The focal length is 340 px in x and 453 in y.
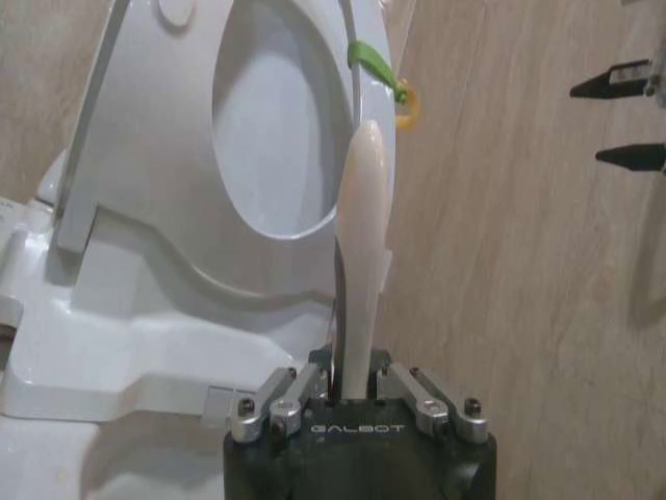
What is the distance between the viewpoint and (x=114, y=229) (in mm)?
346

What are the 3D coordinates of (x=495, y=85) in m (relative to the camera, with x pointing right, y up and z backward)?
(0.374, 0.298, -0.800)

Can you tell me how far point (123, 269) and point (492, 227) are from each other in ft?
2.211

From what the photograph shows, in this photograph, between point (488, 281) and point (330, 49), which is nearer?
point (330, 49)

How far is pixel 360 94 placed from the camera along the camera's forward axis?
498mm

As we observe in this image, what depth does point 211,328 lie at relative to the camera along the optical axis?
1.442 feet

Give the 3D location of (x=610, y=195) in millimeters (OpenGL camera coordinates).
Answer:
(475, 77, -587)

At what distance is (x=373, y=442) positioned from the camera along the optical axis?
11.6 cm

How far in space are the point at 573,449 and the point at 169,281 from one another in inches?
25.20

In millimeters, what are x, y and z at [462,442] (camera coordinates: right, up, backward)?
(43, -49, -117)

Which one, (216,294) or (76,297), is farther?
(216,294)

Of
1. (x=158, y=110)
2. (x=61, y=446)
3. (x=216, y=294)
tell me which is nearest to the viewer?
(x=61, y=446)

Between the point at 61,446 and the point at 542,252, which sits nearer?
the point at 61,446

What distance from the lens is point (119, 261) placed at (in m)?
0.356

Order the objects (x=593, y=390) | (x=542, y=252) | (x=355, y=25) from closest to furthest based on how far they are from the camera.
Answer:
(x=355, y=25) < (x=593, y=390) < (x=542, y=252)

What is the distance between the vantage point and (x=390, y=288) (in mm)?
906

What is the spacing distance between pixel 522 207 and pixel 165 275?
0.656 meters

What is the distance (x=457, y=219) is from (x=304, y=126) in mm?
429

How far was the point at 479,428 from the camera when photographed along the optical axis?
117 millimetres

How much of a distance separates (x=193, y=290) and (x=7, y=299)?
16.5cm

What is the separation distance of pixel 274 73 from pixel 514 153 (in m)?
0.524

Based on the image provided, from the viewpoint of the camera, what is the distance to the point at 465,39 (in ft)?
2.948

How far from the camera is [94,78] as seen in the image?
1.000 feet
